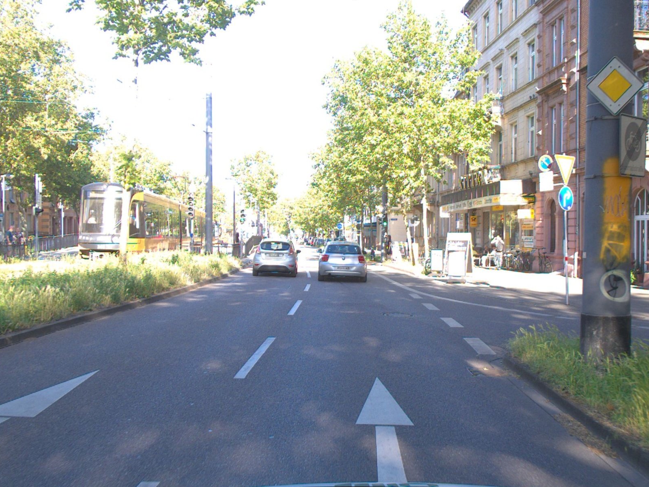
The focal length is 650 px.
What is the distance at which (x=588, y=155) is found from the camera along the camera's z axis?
26.5 m

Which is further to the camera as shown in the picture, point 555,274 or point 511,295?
point 555,274

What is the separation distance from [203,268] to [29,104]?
41490 mm

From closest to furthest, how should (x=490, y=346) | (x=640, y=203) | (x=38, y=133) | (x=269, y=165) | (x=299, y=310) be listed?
1. (x=490, y=346)
2. (x=299, y=310)
3. (x=640, y=203)
4. (x=38, y=133)
5. (x=269, y=165)

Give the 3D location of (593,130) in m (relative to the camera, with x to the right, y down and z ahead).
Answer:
(10.98, -4.42, 26.31)

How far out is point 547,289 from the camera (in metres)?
21.4

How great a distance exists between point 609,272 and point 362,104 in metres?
13.1

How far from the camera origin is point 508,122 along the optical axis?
35.8 meters

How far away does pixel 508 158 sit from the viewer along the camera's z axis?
3591 centimetres

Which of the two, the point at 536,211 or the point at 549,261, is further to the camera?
the point at 536,211

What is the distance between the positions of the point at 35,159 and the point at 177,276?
148ft

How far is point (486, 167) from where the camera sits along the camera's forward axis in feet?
119

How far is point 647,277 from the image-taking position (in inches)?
860

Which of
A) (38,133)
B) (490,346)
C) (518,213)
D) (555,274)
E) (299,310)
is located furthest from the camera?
(38,133)

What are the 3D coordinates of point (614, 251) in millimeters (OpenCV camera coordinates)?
(10895, 279, 24152)

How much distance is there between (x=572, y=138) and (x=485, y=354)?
69.4ft

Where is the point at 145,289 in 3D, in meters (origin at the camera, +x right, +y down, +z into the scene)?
(-4.01, 0.97, 14.86)

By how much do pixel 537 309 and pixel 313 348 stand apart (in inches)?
318

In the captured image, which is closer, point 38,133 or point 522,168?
point 522,168

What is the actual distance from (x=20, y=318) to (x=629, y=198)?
20913 millimetres

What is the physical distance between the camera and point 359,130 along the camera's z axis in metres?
32.8

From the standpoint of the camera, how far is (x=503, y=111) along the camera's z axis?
36587 mm

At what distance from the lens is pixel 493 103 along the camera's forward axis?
106ft
